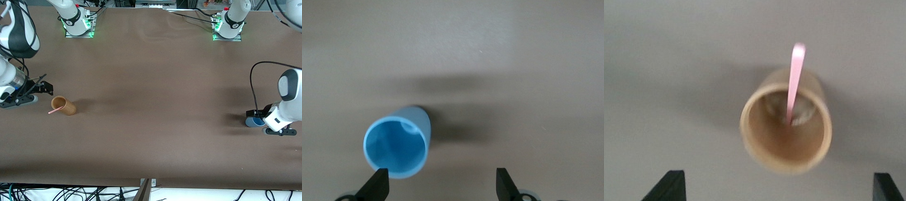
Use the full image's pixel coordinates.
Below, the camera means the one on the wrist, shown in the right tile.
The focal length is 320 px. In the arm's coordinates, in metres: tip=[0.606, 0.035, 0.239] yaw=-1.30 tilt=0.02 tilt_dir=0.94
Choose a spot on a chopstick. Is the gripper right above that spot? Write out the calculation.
Chopstick: at (794, 81)
Where the gripper would land: (793, 108)
Offset right in the picture ≈ 0.004 m
Offset up in the picture ≈ 0.040 m
Picture right, in the arm's axes = (cos(yaw), sin(yaw)) = (cos(-1.30), sin(-1.30)) = (0.267, -0.964)
Picture up, in the arm's axes = (-sin(yaw), cos(yaw)) = (0.964, 0.267)
Move = offset right × picture right + offset up × picture up = 0.004 × (0.267, -0.964) + 0.040 × (0.964, 0.267) = (0.040, 0.007) m
Target = tip + move = (0.606, 0.035) + (0.040, 0.007) = (0.646, 0.042) m
Distance to move = √(0.040² + 0.007²) = 0.041 m
Lined up (within 0.02 m)? 0.041 ≥ 0.02, so no
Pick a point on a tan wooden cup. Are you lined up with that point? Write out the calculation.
Tan wooden cup: at (785, 128)
Where the gripper would land: (793, 108)
Offset right in the picture ≈ -0.012 m
Offset up in the picture ≈ -0.038 m
Picture right, in the arm's axes = (cos(yaw), sin(yaw)) = (cos(-1.30), sin(-1.30)) = (0.267, -0.964)
Picture up, in the arm's axes = (-sin(yaw), cos(yaw)) = (0.964, 0.267)
Move = offset right × picture right + offset up × picture up = -0.012 × (0.267, -0.964) + (-0.038) × (0.964, 0.267) = (-0.040, 0.001) m
Target = tip + move = (0.606, 0.035) + (-0.040, 0.001) = (0.566, 0.036) m
Distance to move = √((-0.040)² + 0.001²) = 0.040 m
Lined up (within 0.02 m)? 0.040 ≥ 0.02, so no
